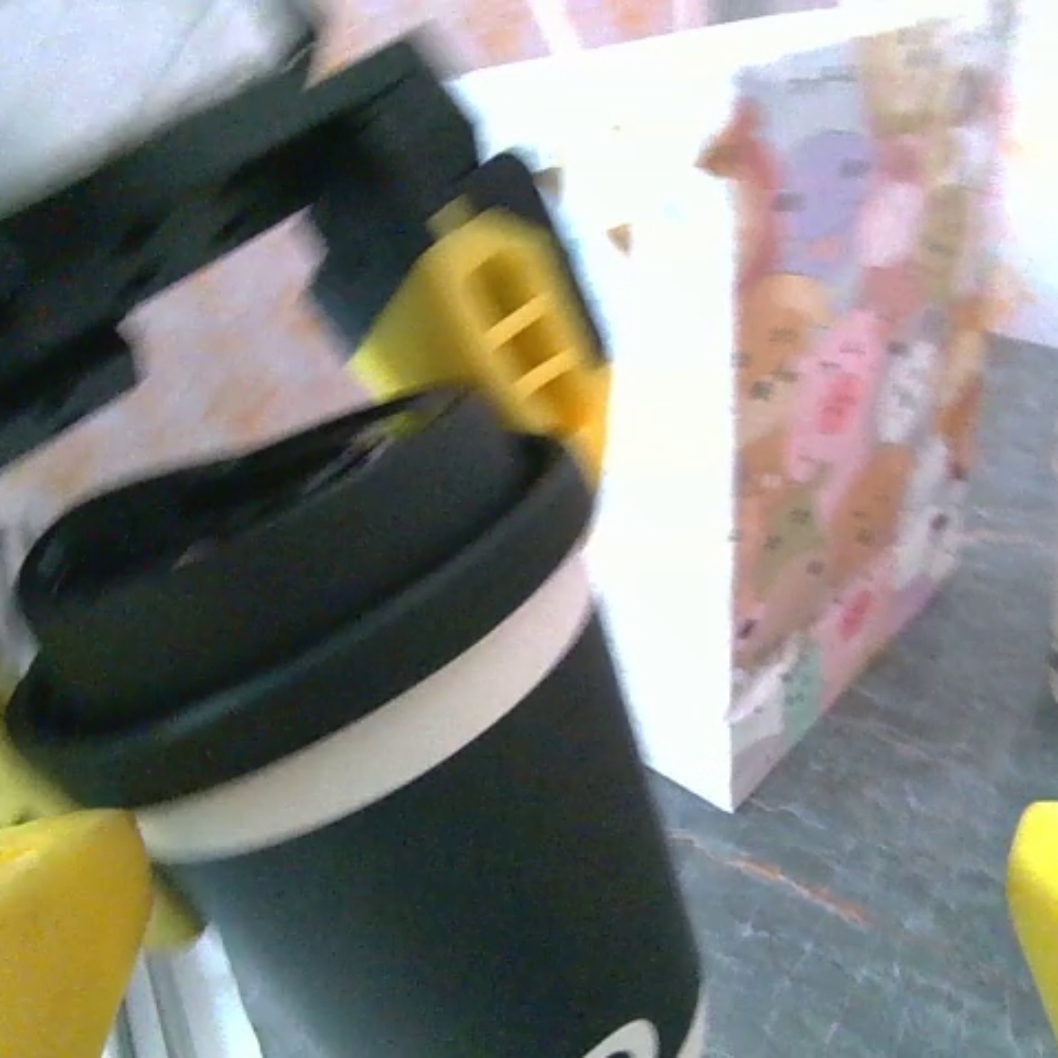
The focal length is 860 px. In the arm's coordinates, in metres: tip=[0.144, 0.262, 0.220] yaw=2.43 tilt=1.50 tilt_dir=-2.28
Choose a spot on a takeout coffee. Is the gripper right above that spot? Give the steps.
Takeout coffee: pixel (413, 816)
Going straight down, the gripper lands: below the image
Error right in the image ≈ -0.020 m
Error up in the image ≈ 0.008 m
Image right, in the arm's axes = (cos(yaw), sin(yaw)) = (cos(2.43), sin(2.43)) = (-0.757, 0.653)
Image up, in the arm's axes = (-sin(yaw), cos(yaw)) = (-0.653, -0.757)
Move = error right × image right + error up × image up = -0.020 × (-0.757, 0.653) + 0.008 × (-0.653, -0.757) = (0.010, -0.019) m
Goal = tip + move = (0.144, 0.262) + (0.010, -0.019) = (0.154, 0.243) m
Distance to move = √(0.010² + (-0.019)²) = 0.021 m
Lined up (within 0.02 m)? 0.021 ≥ 0.02, so no
